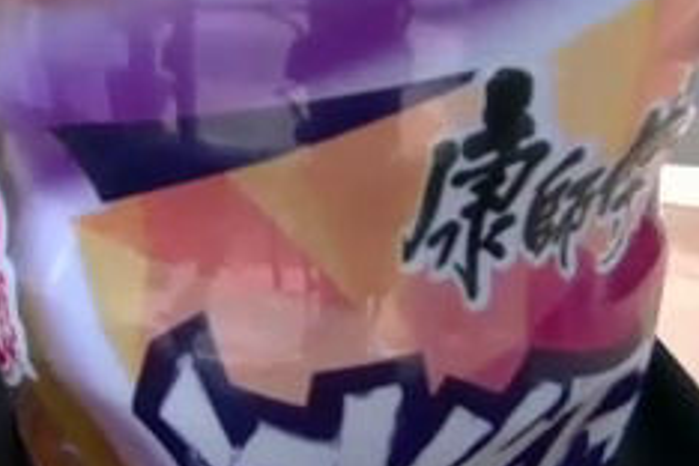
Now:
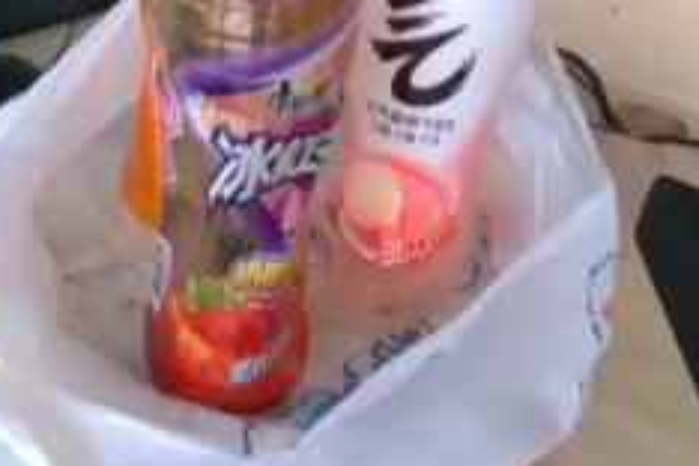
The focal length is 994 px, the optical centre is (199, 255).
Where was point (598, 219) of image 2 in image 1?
out of view
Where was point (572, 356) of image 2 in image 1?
out of view
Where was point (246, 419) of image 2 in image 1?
out of view
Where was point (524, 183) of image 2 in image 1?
out of view
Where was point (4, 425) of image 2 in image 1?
out of view
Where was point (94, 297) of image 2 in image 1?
out of view
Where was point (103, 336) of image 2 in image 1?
out of view
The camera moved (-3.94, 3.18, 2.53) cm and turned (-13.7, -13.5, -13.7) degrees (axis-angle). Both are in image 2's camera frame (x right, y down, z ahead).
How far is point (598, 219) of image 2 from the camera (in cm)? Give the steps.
In image 1: out of view, so can't triangulate
Depth ~ 38.2 cm
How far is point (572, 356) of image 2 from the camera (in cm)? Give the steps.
In image 1: out of view, so can't triangulate
Depth ~ 35.3 cm
